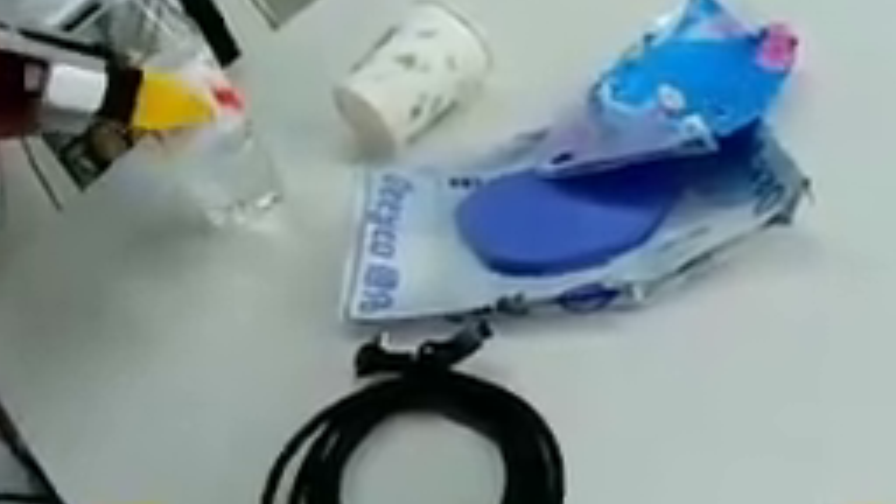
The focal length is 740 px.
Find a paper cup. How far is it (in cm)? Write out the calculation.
Position in the image: (428, 64)
Opposite edges: (357, 134), (468, 22)
Span in pixels = √((468 - 357)² + (134 - 22)²) = 158 px
Physical span ≈ 9.3 cm
Distance = focal length · physical span / span in pixels = 740 · 9.3 / 158 = 43.6 cm
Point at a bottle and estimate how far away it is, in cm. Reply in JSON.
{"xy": [218, 159], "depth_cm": 39.5}
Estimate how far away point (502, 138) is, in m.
0.423
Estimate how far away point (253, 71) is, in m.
0.638
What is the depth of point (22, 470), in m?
0.322
